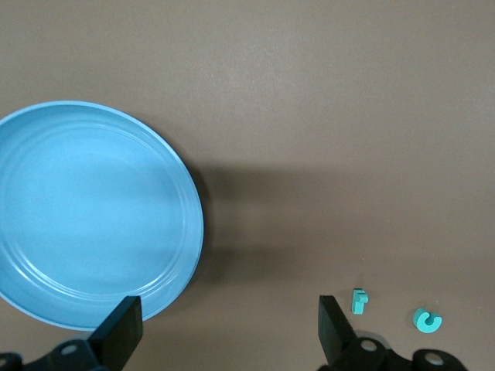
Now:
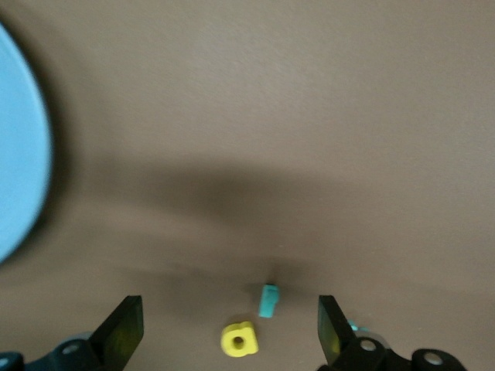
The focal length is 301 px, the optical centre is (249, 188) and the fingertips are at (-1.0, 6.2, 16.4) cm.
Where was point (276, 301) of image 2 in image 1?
[366, 301]
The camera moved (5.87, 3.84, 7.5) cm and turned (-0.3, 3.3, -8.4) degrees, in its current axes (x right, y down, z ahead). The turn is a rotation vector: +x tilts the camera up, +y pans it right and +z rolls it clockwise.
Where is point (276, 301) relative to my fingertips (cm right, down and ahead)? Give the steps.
Same point in image 1: (366, 301)
Lens distortion: small
Corrected for the turn = (366, 301) rotated by (0.3, -3.3, 8.4) degrees = (329, 311)
Shift in x = 329 - 276 = 53 px
Pixels from centre = 329 - 249 = 80 px
Depth = (focal length * move right - pixels from centre * move ahead) / shift = (301 * 5.87 - 80 * 7.5) / 53 = (1766.87 - 600) / 53 = 1166.87 / 53 = 22.0 cm
Right of the camera = (x - centre x) * depth / focal length = (276 - 249) * 22.0 / 301 = 2.0 cm
Down from the camera = (y - centre y) * depth / focal length = (301 - 188) * 22.0 / 301 = 8.3 cm
Offset = (right, down, depth) - fingertips = (2.0, 8.3, 22.0) - (-1.0, 6.2, 16.4) = (3.0, 2.1, 5.6) cm
Between the fingers? no
